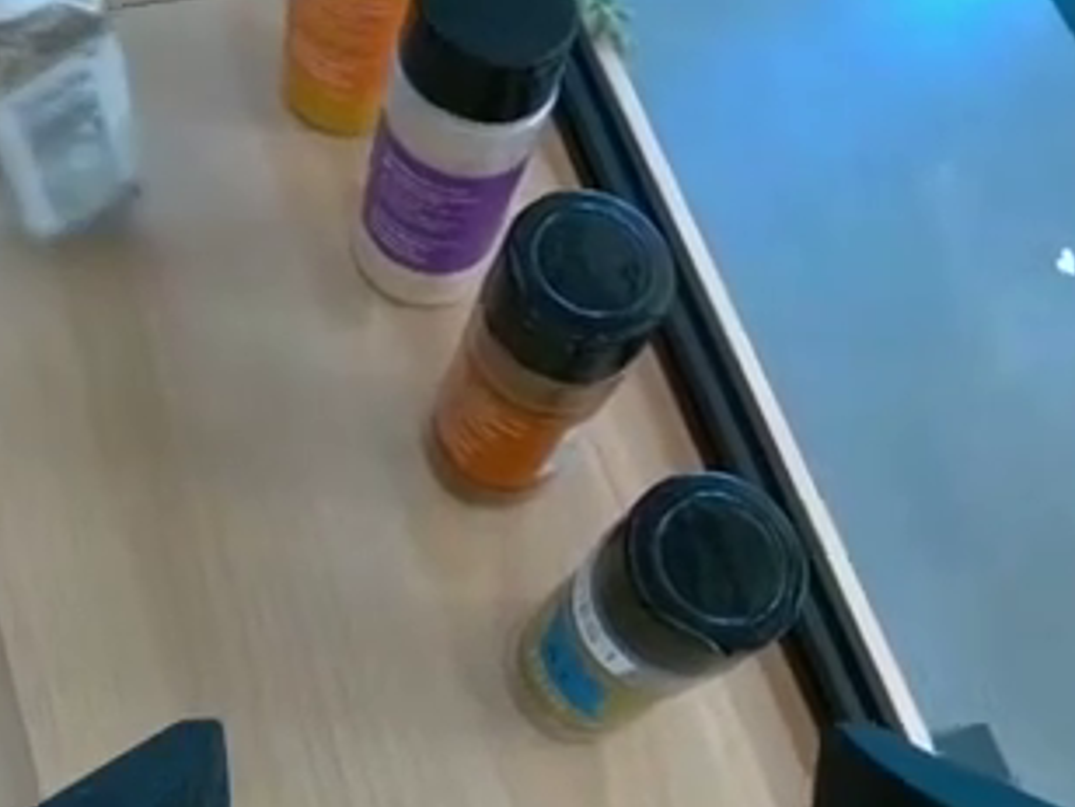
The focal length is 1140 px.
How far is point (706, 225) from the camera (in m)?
1.492
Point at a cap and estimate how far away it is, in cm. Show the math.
Location: (490, 29)
Opposite edges: (412, 3), (564, 54)
Size in the image = √((564 − 412)² + (54 − 3)²) = 160 px
Real size ≈ 4.1 cm
Distance = focal length × real size ÷ size in the image = 1140 × 4.1 ÷ 160 = 29.2 cm
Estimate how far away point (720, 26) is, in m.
1.627
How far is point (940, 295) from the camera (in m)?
1.522
